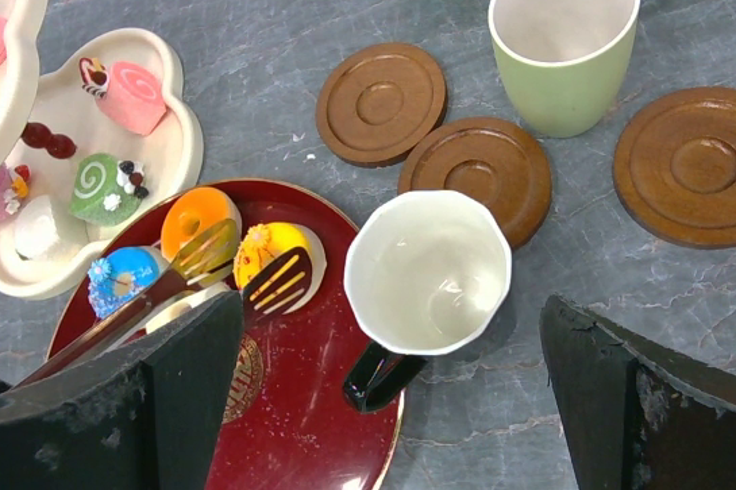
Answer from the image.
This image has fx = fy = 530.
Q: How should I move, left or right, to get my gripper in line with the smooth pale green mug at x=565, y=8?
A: Right.
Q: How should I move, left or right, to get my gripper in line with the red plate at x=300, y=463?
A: Left.
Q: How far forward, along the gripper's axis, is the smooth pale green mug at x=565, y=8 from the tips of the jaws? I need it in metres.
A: Around 0.246 metres forward.
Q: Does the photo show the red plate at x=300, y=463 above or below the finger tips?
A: The red plate at x=300, y=463 appears below the finger tips in the photo.
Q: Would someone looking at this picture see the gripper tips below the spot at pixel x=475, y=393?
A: No.
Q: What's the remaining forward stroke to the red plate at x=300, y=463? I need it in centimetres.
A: Roughly 3.0 centimetres ahead of the tips.
